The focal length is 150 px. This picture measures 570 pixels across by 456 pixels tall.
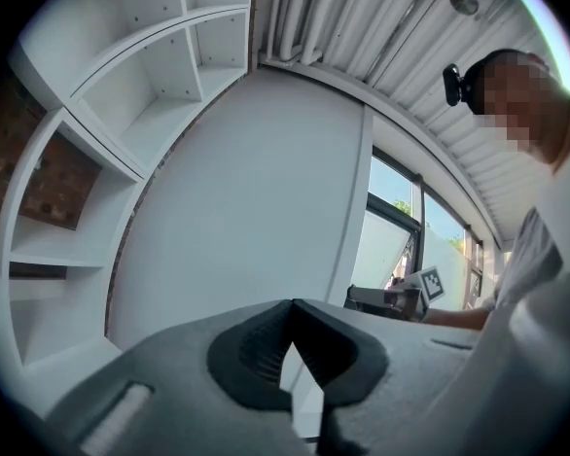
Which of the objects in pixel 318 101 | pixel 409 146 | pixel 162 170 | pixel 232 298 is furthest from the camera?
pixel 409 146

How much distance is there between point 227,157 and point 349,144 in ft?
2.551

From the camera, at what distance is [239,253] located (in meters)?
0.625

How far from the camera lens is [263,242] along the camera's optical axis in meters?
0.649

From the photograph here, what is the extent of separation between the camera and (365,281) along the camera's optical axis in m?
1.041

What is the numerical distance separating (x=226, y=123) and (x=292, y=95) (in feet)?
1.862

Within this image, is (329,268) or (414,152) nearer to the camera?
(329,268)

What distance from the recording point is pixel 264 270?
24.60 inches

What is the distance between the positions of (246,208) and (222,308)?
46.1 centimetres

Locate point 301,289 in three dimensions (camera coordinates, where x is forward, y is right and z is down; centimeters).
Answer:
(63.1, 7.1, 27.9)

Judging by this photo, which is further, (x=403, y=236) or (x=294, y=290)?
(x=403, y=236)

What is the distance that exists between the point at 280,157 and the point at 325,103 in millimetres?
702

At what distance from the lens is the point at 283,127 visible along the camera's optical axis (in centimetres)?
80.5

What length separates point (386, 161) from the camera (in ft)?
4.254

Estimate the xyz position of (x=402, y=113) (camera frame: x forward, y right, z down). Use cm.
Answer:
(93.1, 108.1, -109.2)

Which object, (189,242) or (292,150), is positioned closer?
(189,242)

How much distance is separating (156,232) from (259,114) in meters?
0.902

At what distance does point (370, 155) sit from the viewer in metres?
0.868

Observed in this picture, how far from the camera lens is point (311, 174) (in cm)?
76.0

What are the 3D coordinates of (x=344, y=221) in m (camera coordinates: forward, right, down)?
(0.735, 0.314, -0.037)

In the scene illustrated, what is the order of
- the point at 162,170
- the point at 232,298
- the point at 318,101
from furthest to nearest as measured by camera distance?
the point at 318,101, the point at 162,170, the point at 232,298

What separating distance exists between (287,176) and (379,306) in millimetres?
681

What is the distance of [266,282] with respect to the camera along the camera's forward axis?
615 millimetres
